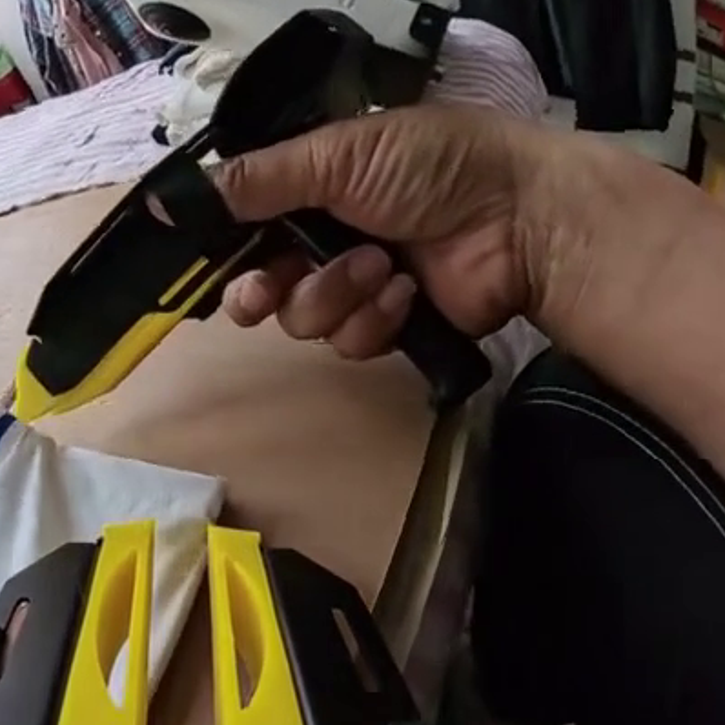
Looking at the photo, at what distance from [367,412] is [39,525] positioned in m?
0.174

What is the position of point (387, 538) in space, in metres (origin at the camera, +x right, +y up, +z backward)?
(0.012, -0.071, -0.211)

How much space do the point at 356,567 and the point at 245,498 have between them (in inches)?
2.50

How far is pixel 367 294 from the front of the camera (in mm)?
202

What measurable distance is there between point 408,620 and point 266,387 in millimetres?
147

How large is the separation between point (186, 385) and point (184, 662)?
6.42 inches

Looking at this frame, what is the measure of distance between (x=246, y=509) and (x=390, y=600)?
0.078 meters

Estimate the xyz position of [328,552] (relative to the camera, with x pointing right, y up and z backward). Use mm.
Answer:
(-12, -78, -207)

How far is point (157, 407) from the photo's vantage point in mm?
280

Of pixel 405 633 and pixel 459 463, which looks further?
pixel 459 463

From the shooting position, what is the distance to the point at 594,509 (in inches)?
9.71

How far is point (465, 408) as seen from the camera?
0.266 metres

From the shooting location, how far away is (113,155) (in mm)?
710

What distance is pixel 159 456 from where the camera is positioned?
254 mm

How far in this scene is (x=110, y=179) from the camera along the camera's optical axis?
63.2cm

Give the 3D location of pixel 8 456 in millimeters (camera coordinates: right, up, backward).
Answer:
(-181, -40, -220)

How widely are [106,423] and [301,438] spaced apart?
121mm

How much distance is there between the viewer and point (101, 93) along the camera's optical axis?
3.646ft

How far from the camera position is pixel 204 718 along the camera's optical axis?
6.07 inches
